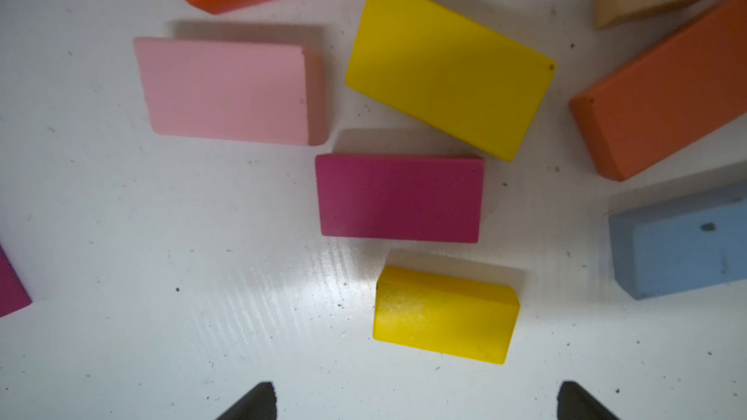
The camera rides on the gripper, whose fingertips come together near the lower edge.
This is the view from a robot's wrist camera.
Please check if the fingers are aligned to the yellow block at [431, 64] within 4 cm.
No.

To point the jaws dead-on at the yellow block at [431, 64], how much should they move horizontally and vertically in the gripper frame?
0.5 cm to the right, 9.4 cm up.

